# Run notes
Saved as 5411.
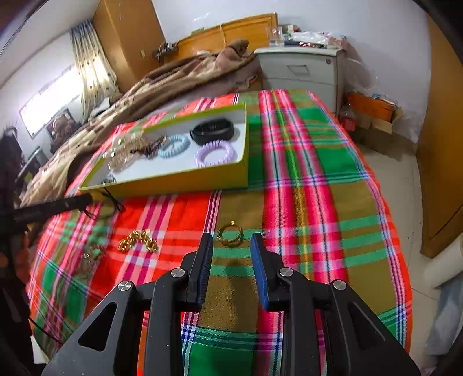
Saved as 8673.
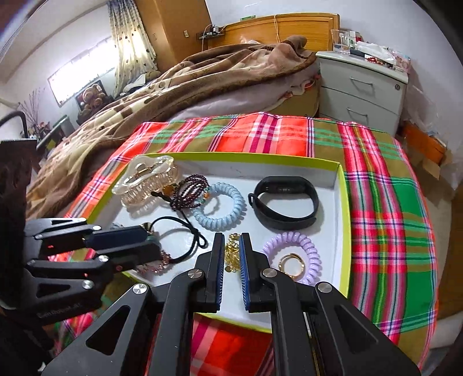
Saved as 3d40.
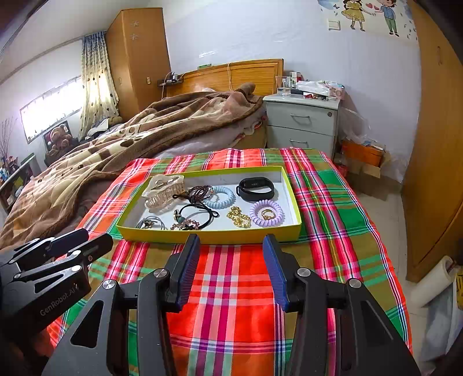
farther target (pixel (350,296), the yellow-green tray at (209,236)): yellow-green tray at (209,236)
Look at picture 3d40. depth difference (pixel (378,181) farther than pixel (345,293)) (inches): 32.2
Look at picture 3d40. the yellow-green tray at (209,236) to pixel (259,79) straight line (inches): 52.7
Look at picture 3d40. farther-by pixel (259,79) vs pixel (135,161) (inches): 25.8
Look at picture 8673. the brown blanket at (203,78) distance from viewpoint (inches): 20.2
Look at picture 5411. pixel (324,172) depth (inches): 6.6
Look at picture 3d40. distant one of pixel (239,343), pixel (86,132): pixel (86,132)
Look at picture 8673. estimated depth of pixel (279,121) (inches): 10.5
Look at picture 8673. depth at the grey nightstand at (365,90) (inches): 17.9
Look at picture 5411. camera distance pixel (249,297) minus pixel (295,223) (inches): -1.2
